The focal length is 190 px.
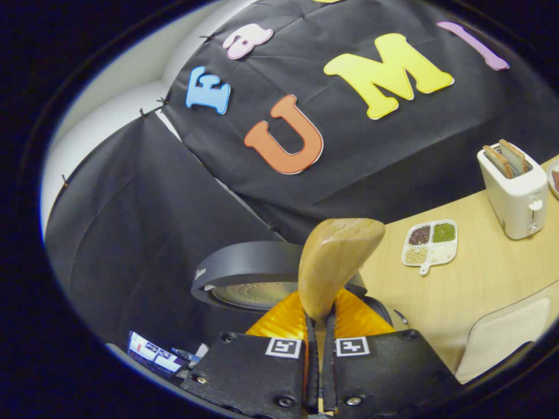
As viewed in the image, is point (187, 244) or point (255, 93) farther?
point (187, 244)

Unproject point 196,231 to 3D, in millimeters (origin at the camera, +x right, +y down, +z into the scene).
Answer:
(-419, 121, 867)

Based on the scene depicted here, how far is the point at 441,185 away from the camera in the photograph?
47.7cm

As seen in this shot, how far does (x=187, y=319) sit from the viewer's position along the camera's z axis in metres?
0.855

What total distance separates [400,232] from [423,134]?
1.289ft

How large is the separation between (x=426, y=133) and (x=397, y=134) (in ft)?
0.336

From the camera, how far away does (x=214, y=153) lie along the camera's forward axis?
2.795 feet

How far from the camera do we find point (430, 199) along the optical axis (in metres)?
0.529

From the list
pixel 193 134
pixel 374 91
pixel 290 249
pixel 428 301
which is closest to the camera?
pixel 290 249

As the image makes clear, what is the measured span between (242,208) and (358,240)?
2.612 feet

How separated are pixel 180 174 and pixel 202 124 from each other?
0.299 meters

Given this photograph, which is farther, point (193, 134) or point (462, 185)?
point (193, 134)

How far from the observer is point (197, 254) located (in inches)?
36.40

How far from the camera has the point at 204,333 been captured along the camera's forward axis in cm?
84.7

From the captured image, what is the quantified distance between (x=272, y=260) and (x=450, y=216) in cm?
57.1

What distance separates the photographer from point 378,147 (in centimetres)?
54.2

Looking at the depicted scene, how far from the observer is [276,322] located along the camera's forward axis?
0.090m

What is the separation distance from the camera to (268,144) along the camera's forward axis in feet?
2.390

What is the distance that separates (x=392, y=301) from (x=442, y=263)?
0.566ft

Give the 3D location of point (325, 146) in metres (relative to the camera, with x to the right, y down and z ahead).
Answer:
(0.161, -0.265, 0.638)

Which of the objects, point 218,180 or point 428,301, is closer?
point 428,301

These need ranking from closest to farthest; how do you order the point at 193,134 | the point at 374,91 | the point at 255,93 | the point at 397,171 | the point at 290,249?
the point at 290,249, the point at 374,91, the point at 397,171, the point at 255,93, the point at 193,134

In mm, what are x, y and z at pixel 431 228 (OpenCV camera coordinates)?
(445, 64, 418)
